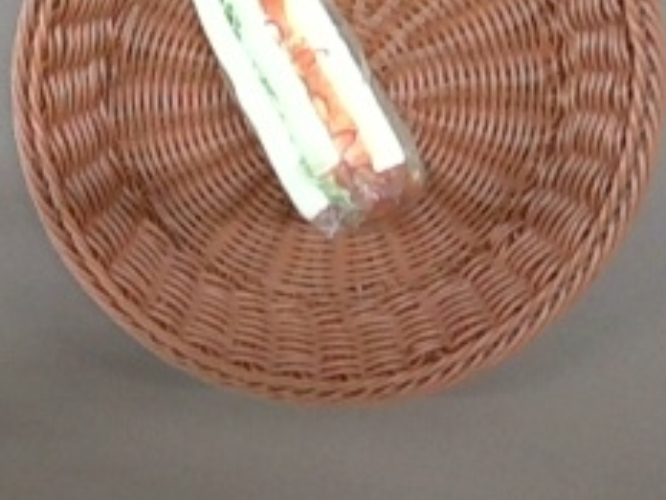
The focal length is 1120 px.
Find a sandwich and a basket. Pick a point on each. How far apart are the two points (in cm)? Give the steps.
Sandwich: pixel (299, 79), depth ≈ 45.1 cm
Basket: pixel (509, 219), depth ≈ 55.2 cm
Difference across the image ≈ 12.1 cm
Depth difference = 55.2 − 45.1 = 10.1 cm
Straight-line distance = √(difference across the image² + depth difference²) = √(12.1² + 10.1²) = 15.8 cm
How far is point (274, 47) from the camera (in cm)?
46.4
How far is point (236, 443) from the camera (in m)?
0.614
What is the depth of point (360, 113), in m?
0.440
